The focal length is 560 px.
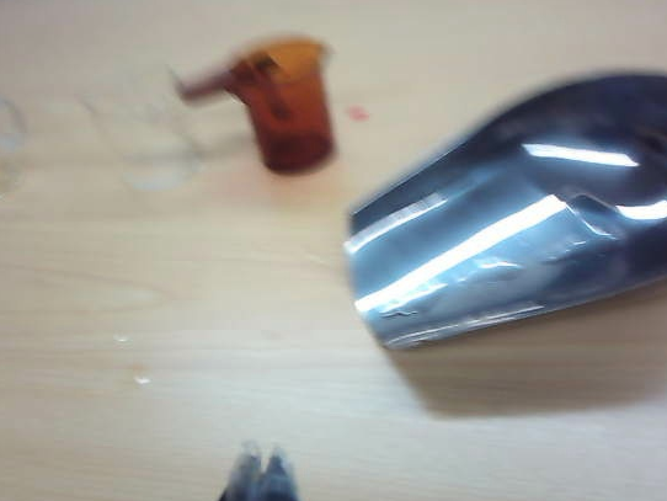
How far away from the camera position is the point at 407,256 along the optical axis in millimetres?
264

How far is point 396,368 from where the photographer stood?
234mm

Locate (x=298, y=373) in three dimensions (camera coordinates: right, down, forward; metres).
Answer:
(-0.015, 0.053, 0.239)

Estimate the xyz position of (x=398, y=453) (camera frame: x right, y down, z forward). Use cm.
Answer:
(2.4, 7.5, 20.7)

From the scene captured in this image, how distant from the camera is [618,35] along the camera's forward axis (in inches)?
16.28

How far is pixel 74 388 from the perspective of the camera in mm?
250

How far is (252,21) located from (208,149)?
228 millimetres

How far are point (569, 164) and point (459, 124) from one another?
0.102 meters

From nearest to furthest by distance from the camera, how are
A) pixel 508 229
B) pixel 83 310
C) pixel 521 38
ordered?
1. pixel 508 229
2. pixel 83 310
3. pixel 521 38

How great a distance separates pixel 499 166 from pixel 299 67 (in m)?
0.127

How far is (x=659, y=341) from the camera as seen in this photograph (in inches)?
8.87

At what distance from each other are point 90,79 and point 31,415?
360mm

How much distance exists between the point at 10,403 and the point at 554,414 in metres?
0.230

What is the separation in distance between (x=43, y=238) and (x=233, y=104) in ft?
0.561

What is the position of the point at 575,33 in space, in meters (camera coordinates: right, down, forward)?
(0.181, -0.162, 0.426)

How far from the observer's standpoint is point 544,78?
15.18 inches

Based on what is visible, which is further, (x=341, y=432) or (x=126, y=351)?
(x=126, y=351)

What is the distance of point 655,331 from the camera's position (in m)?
0.229

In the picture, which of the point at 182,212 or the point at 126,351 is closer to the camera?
the point at 126,351

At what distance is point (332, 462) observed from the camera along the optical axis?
8.19 inches

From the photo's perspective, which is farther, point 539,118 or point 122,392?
point 539,118

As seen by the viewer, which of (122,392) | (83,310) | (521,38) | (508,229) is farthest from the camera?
(521,38)

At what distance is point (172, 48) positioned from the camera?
0.532 metres
